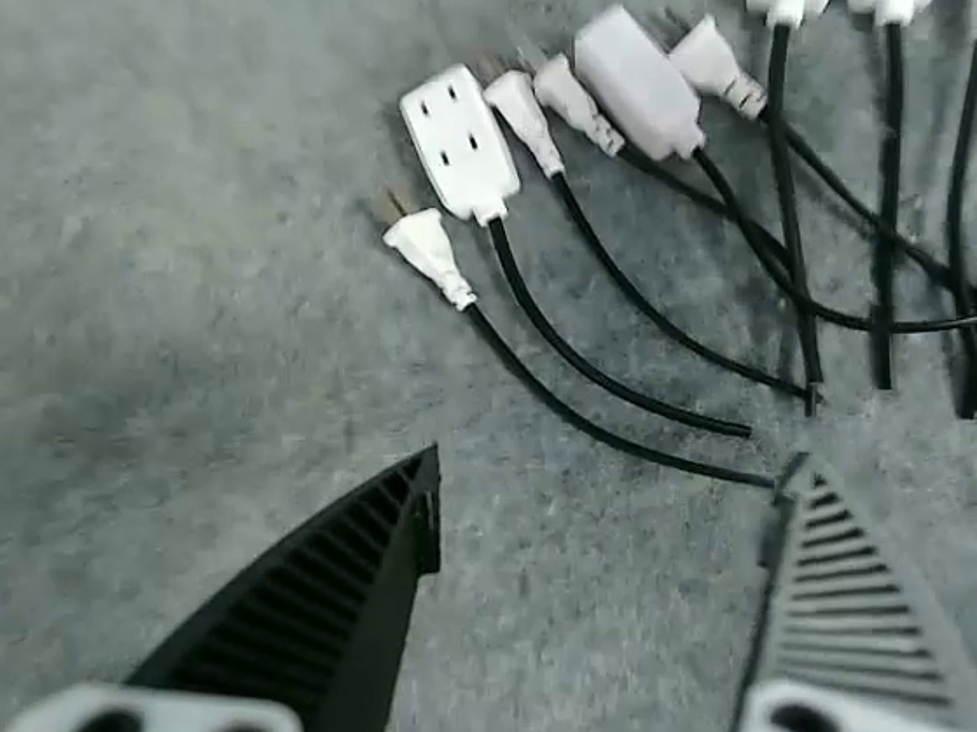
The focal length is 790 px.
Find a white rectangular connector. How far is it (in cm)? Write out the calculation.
Pixel: (623, 63)
Edges: (589, 23), (692, 154)
Apparent size = sqrt((692 - 589)^2 + (154 - 23)^2) = 167 px
Real size: about 5.7 cm
Distance = focal length * real size / apparent size = 790 * 5.7 / 167 = 27.0 cm
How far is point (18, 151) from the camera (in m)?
0.346
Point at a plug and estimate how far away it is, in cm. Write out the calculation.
Pixel: (416, 234)
Edges: (411, 265), (443, 230)
Apparent size = sqrt((443 - 411)^2 + (265 - 230)^2) = 47 px
Real size: about 1.7 cm
Distance = focal length * real size / apparent size = 790 * 1.7 / 47 = 28.6 cm
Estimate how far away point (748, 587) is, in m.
0.268
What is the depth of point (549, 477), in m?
0.284
